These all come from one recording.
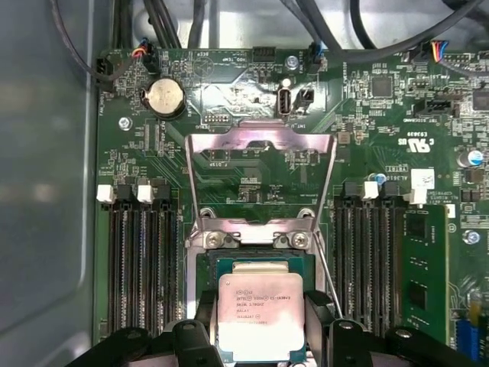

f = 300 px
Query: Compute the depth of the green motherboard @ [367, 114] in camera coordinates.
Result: About 17.2 cm
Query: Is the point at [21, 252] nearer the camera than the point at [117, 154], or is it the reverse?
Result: The point at [21, 252]
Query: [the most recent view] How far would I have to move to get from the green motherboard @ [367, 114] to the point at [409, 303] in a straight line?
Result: About 10.3 cm
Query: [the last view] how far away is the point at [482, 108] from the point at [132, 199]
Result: About 20.2 cm
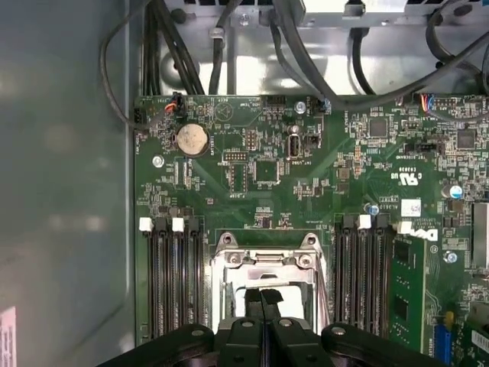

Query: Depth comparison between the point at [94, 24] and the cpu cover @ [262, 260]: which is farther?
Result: The cpu cover @ [262, 260]
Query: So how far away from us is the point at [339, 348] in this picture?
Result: About 10.3 cm
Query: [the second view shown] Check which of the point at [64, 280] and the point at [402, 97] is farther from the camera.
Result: The point at [402, 97]
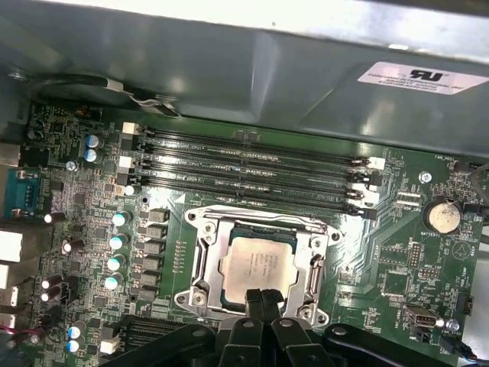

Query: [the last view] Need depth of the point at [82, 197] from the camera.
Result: About 19.6 cm
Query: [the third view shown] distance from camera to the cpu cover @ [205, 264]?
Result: About 19.4 cm
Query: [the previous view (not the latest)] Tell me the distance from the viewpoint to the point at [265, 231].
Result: About 20.3 cm
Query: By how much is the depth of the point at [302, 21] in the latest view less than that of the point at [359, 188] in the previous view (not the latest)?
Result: 15.5 cm
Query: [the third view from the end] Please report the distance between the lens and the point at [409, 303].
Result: About 15.4 cm
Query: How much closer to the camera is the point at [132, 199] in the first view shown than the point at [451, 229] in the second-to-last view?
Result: 4.1 cm
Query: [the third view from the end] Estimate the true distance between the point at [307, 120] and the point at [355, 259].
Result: About 8.1 cm
